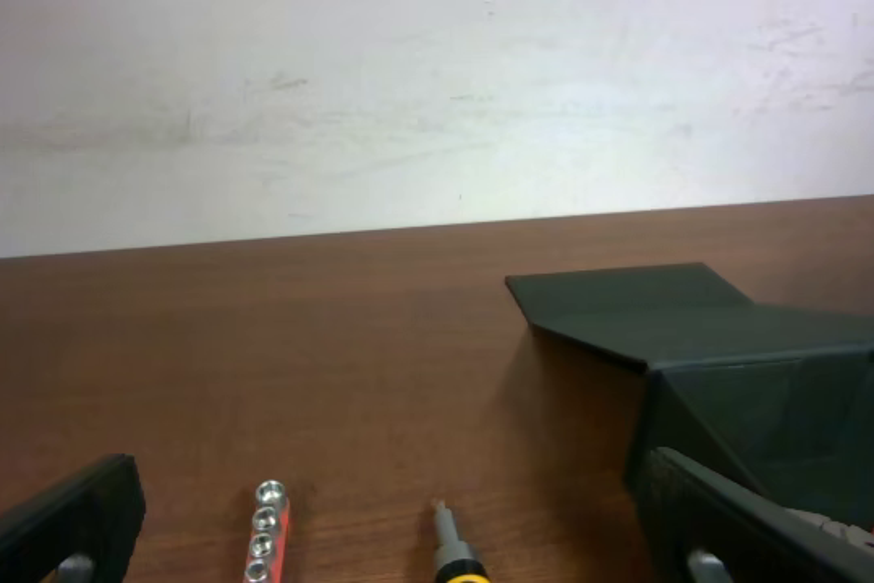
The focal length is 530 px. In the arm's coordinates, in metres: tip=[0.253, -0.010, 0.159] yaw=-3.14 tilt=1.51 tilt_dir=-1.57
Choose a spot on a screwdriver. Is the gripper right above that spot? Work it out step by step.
Screwdriver: pixel (462, 553)
Spot straight below the gripper: below the image
Error right in the image ≈ 0.028 m
Error up in the image ≈ 0.085 m
Image right, in the arm's axes = (cos(yaw), sin(yaw)) = (cos(-3.14), sin(-3.14)) = (-1.000, -0.002)
Image up, in the arm's axes = (-sin(yaw), cos(yaw)) = (0.002, -1.000)
Move = error right * image right + error up * image up = 0.028 * (-1.000, -0.002) + 0.085 * (0.002, -1.000) = (-0.028, -0.085) m
Goal = tip + move = (0.253, -0.010) + (-0.028, -0.085) = (0.225, -0.095) m
Length of the move = sqrt((-0.028)^2 + (-0.085)^2) = 0.089 m
Lined up (within 0.02 m)? 0.089 >= 0.02, so no
